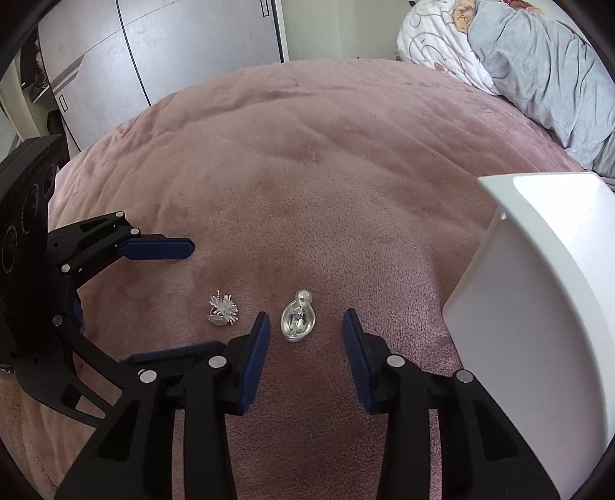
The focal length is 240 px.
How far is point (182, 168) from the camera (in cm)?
22.0
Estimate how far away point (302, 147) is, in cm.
22.4
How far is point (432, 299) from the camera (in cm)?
13.2
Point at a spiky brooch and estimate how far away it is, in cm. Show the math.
Position in the image: (223, 308)
Edge pixels: (221, 326), (226, 294)
Apparent span = √((226 - 221)² + (326 - 294)²) = 32 px
Actual span ≈ 1.9 cm
Distance from the camera = focal length × actual span / apparent span = 240 × 1.9 / 32 = 14.2 cm
